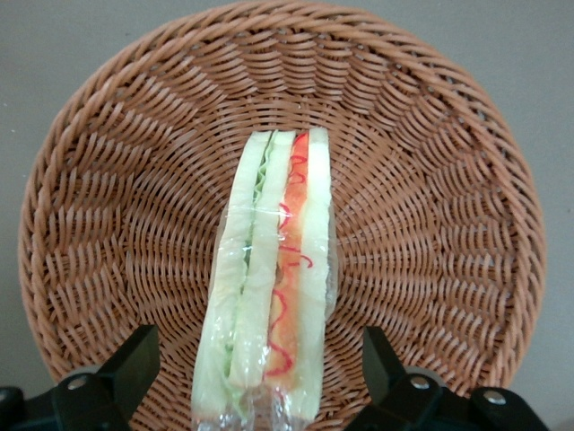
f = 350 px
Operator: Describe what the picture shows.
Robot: A sandwich in clear plastic wrap lies in a round brown wicker basket on a grey surface, with two black gripper fingers at the bottom of the view.
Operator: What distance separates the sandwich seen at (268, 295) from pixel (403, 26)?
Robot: Looks like 0.195 m.
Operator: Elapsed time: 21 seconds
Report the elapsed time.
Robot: 21 seconds
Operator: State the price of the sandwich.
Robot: I can't tell the sandwich's price from the photo.
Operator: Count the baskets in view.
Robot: There is one basket.
